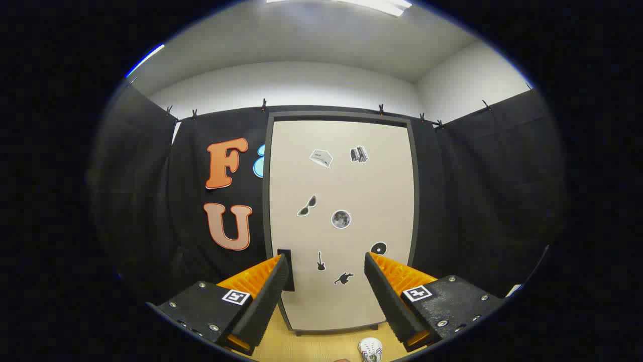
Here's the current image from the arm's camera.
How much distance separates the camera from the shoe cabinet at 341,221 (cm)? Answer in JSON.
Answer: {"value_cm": 33.5}
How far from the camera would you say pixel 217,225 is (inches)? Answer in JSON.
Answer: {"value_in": 28.1}
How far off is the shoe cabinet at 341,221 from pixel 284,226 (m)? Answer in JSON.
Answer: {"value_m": 0.121}
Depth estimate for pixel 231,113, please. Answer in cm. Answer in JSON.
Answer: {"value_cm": 79.9}
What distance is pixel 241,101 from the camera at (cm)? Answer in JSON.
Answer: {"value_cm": 107.6}
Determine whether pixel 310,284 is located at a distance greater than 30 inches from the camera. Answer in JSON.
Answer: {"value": false}
